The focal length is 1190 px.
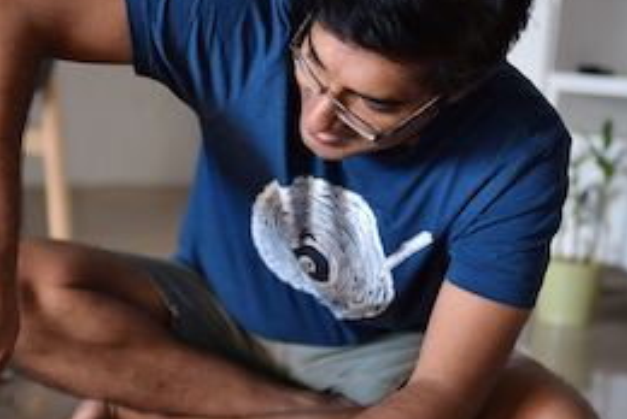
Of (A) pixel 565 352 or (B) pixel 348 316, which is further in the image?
(A) pixel 565 352

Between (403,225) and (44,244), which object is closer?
(403,225)

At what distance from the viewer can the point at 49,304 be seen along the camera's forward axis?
1.38 metres

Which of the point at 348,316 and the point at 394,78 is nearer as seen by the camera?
the point at 394,78

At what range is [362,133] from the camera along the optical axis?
1.04 meters

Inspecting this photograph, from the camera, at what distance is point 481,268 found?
112 cm

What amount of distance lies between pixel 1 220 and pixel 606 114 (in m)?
2.27

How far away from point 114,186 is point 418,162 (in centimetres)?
312

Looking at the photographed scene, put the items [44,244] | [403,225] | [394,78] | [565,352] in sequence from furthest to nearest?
1. [565,352]
2. [44,244]
3. [403,225]
4. [394,78]

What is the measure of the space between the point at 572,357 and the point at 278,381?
3.49 feet

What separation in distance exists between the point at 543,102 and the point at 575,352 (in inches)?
51.3

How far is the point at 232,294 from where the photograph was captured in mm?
1444

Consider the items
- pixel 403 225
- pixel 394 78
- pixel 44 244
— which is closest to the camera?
pixel 394 78

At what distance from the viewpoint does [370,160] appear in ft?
3.94

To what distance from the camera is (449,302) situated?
1.12 metres

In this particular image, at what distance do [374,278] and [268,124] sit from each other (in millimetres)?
202

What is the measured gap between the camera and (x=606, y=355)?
242 cm

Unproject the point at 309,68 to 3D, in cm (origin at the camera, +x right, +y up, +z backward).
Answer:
(0, 12, -104)

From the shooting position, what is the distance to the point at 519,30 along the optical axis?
3.47 ft

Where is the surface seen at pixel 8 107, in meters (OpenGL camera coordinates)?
(-0.29, 0.10, -1.10)

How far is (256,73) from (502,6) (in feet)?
0.94

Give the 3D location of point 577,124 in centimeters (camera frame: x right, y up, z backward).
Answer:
(64, 21, -297)

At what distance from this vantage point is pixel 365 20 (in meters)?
0.97
